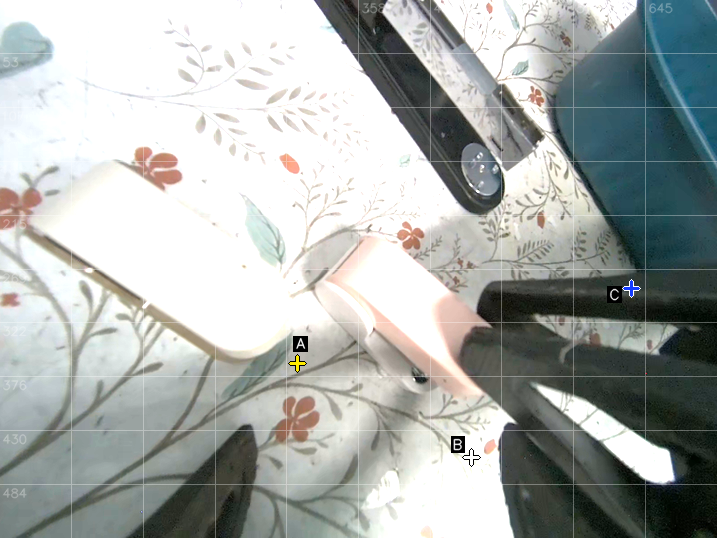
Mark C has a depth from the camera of 77 mm.
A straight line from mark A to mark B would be 90 mm long.
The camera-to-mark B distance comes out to 134 mm.
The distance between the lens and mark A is 115 mm.
